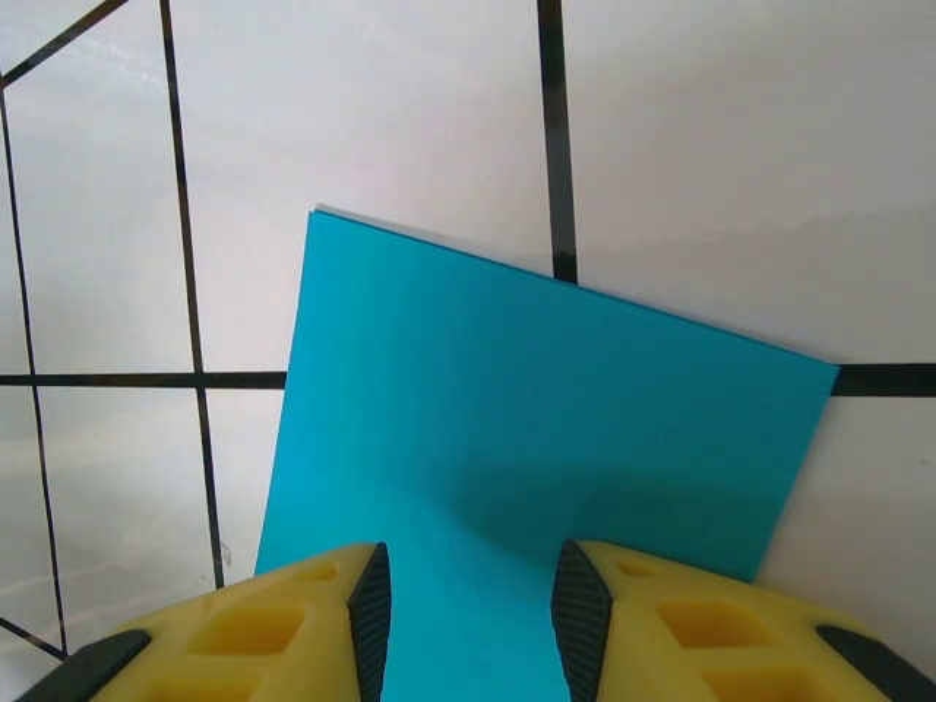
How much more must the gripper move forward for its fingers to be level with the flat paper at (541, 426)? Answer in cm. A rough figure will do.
1 centimetre ahead.
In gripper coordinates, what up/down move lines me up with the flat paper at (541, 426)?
You'd move 0.8 inches up.
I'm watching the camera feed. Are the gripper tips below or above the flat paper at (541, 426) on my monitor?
In the picture, the gripper tips are below the flat paper at (541, 426).
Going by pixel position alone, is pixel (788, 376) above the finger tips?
Yes.
